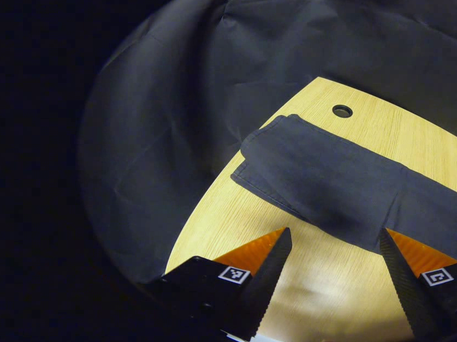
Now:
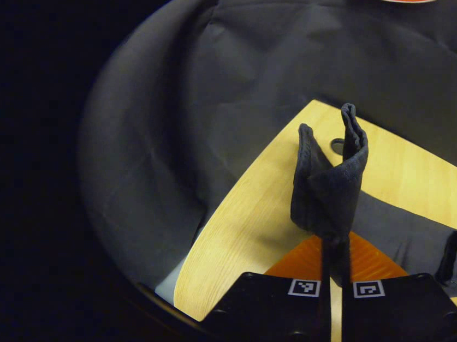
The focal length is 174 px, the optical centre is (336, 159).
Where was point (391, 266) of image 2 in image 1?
on the gripper
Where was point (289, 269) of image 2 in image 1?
on the gripper
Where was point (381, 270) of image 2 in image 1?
on the gripper
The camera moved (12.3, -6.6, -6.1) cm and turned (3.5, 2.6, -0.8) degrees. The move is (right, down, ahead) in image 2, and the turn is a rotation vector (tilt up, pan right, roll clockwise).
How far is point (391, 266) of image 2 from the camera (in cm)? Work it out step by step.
Same point in image 1: it moves with the camera, so can't triangulate
Estimated depth: about 8.5 cm
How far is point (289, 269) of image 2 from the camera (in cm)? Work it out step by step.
Same point in image 1: it moves with the camera, so can't triangulate
Estimated depth: about 8.1 cm
